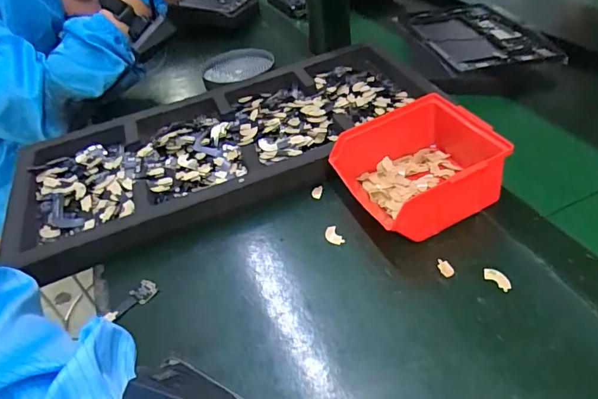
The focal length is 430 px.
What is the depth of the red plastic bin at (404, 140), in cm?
42.2
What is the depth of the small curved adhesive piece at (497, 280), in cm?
35.4
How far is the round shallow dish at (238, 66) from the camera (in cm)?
70.5
